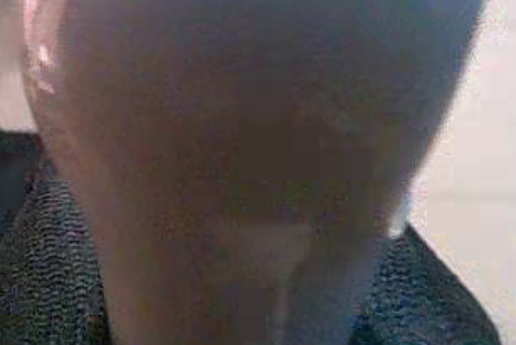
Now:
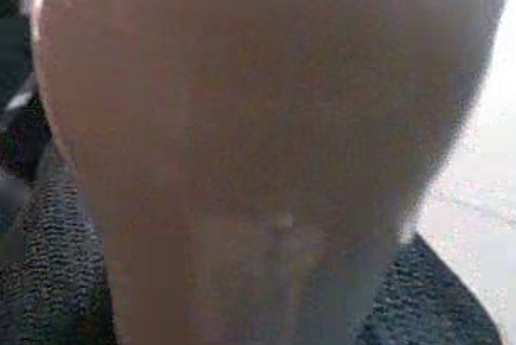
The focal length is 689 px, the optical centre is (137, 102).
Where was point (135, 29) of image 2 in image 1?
moved
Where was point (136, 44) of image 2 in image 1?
moved
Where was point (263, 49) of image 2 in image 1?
moved
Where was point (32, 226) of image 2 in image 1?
on the gripper
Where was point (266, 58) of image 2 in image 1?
moved
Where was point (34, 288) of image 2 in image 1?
on the gripper
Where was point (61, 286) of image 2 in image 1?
on the gripper
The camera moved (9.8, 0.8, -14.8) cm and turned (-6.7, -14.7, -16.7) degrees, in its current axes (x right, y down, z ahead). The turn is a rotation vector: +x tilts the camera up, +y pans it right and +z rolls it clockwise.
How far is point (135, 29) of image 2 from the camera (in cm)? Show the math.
Match in image 1: it moved, so can't triangulate
Depth by eye ≈ 5.5 cm
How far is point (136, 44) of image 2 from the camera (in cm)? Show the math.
Match in image 1: it moved, so can't triangulate
Depth by eye ≈ 5.6 cm
